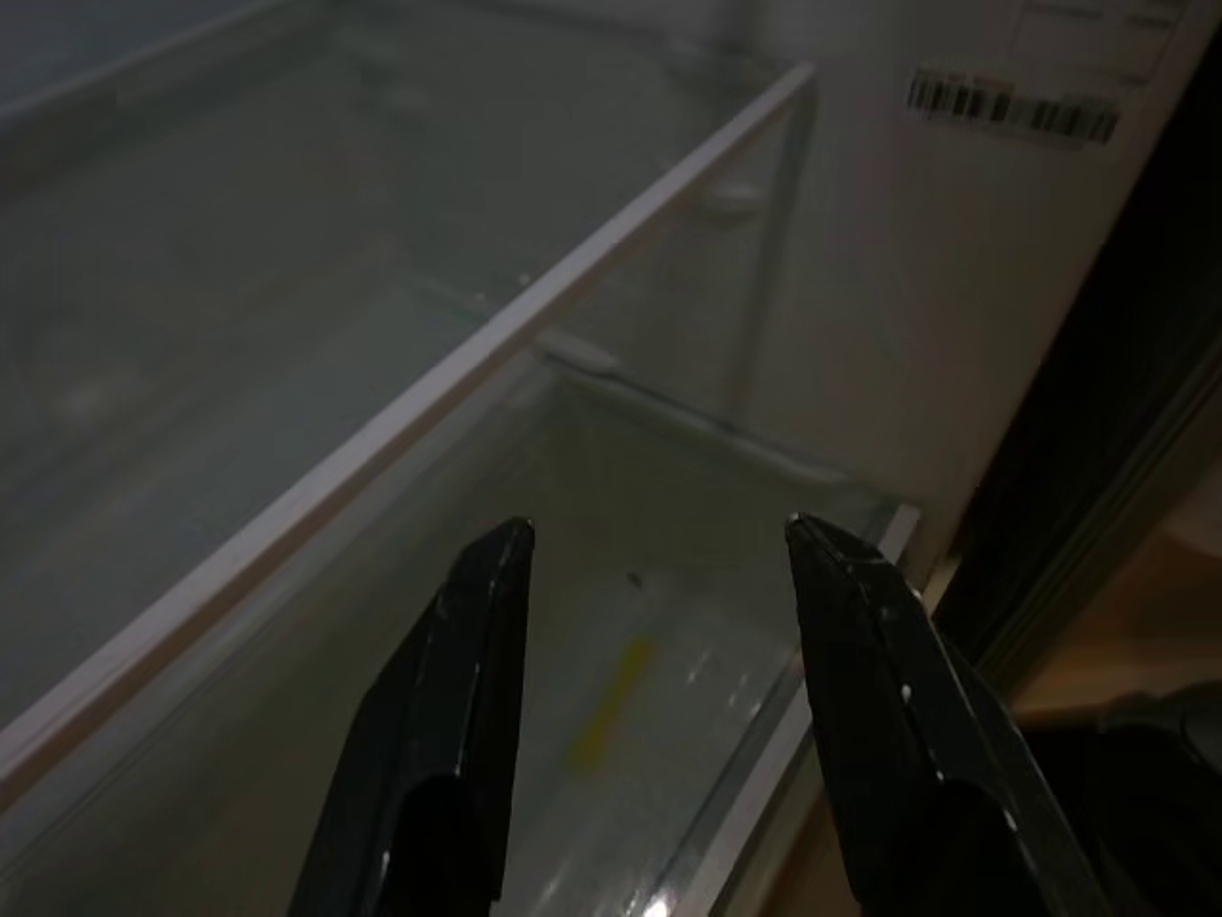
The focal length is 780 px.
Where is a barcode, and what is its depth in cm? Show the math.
Pixel: (948, 100)
Edge pixels: (909, 91), (1116, 125)
Span in the image = √((1116 - 909)² + (125 - 91)²) = 210 px
Actual span ≈ 6.7 cm
Distance from the camera = focal length × actual span / span in the image = 780 × 6.7 / 210 = 24.9 cm
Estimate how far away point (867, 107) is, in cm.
29.1
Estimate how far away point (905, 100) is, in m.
0.281
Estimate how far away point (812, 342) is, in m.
0.397
